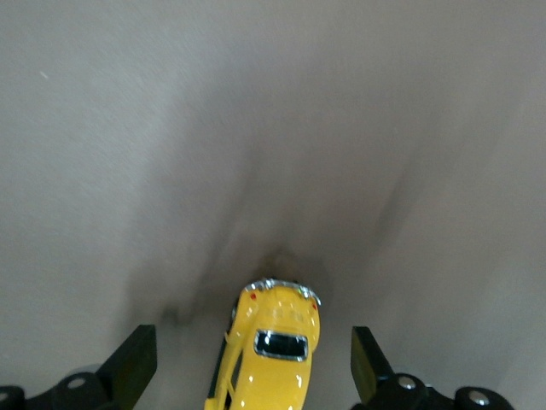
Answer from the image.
### what is distance of the yellow beetle car at (x=273, y=350) to the camera
1: 14 cm
2: 7 cm
3: 26 cm
1: 14 cm

### Order pixel (x=396, y=246) and pixel (x=311, y=348) by distance to the camera: which is closest?
1: pixel (x=396, y=246)
2: pixel (x=311, y=348)
2: pixel (x=311, y=348)

### Pixel (x=25, y=200) — depth?
1: 23 cm
2: 14 cm
2: 14 cm

### Quick one: depth of pixel (x=310, y=49)?
1: 49 cm
2: 27 cm
3: 15 cm
3: 15 cm

### What is the distance between the camera and pixel (x=378, y=79)?
1: 4 cm
2: 6 cm
3: 10 cm
4: 15 cm
4: 15 cm

### Pixel (x=196, y=112) is how far from the camera?
1: 14 cm
2: 5 cm
3: 8 cm
4: 3 cm
1: 14 cm

